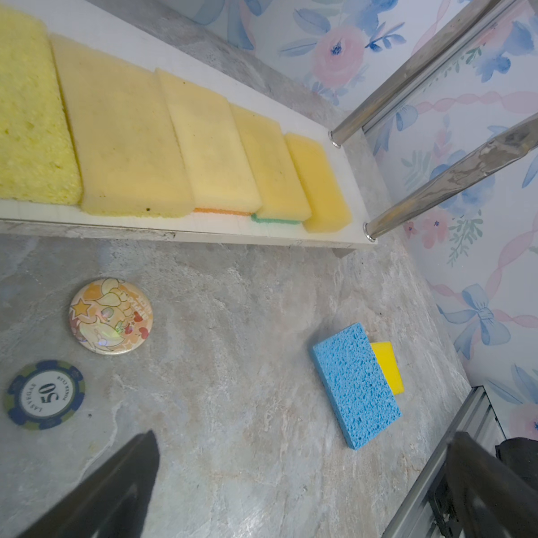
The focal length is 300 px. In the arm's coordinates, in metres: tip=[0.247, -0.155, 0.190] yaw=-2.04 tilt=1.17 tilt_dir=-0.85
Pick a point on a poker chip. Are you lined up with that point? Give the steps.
Poker chip: pixel (44, 395)
Going straight down, the gripper lands at: (122, 467)
Gap right in the image: about -0.058 m
Gap up in the image: about 0.037 m
Image right, in the arm's axes = (cos(yaw), sin(yaw)) = (cos(-2.04), sin(-2.04)) = (-0.452, -0.892)
Image up, in the arm's axes = (-sin(yaw), cos(yaw)) = (0.892, -0.452)
Move = gap right * image right + gap up * image up = -0.058 * (-0.452, -0.892) + 0.037 * (0.892, -0.452) = (0.059, 0.035) m
New position = tip + move = (0.247, -0.155) + (0.059, 0.035) = (0.306, -0.120) m
Length of the move = sqrt(0.059^2 + 0.035^2) = 0.069 m
Lined up (within 0.02 m)? 0.069 >= 0.02, so no
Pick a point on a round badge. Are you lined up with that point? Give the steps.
Round badge: pixel (111, 316)
Going straight down, the gripper lands at: (122, 467)
Gap right in the image: about -0.036 m
Gap up in the image: about 0.094 m
Image right, in the arm's axes = (cos(yaw), sin(yaw)) = (cos(-2.04), sin(-2.04)) = (-0.452, -0.892)
Image up, in the arm's axes = (-sin(yaw), cos(yaw)) = (0.892, -0.452)
Move = gap right * image right + gap up * image up = -0.036 * (-0.452, -0.892) + 0.094 * (0.892, -0.452) = (0.100, -0.010) m
New position = tip + move = (0.247, -0.155) + (0.100, -0.010) = (0.347, -0.165) m
Length of the move = sqrt(0.100^2 + (-0.010)^2) = 0.100 m
Lined up (within 0.02 m)? 0.100 >= 0.02, so no
